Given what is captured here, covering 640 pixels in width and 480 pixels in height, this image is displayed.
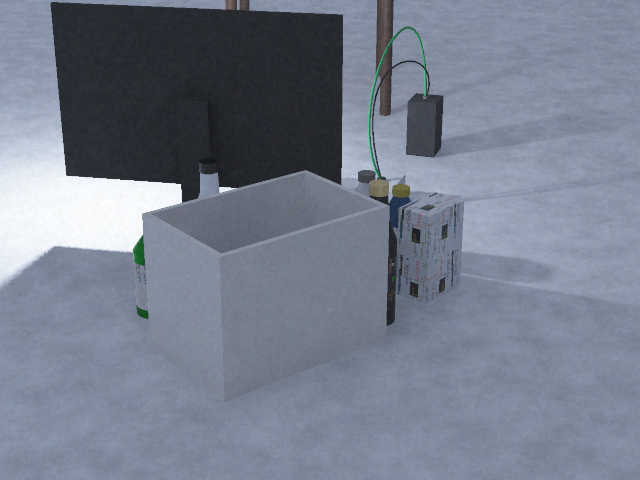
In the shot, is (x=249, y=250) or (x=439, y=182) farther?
(x=439, y=182)

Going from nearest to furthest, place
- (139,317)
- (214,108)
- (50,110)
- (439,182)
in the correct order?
1. (139,317)
2. (214,108)
3. (439,182)
4. (50,110)

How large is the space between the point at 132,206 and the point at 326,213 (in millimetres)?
621

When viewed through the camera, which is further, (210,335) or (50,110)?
(50,110)

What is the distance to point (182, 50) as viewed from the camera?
1.950 meters

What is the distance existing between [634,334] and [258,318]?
608mm

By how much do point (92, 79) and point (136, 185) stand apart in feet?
1.332

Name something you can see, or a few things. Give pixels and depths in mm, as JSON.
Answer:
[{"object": "box", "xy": [429, 246], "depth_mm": 1820}]

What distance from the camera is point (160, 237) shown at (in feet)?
5.270

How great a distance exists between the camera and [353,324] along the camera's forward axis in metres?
1.692

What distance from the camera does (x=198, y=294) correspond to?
1.559m

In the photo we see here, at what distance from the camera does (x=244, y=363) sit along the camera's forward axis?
1577mm

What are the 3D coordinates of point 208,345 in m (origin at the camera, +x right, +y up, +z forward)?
(-0.155, -0.147, 1.573)

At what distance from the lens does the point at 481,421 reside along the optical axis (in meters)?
1.531

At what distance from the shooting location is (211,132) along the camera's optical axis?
78.27 inches

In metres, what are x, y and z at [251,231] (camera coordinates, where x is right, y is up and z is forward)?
(-0.107, 0.013, 1.762)

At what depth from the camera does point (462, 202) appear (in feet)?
6.115

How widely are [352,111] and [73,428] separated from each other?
153.1 cm
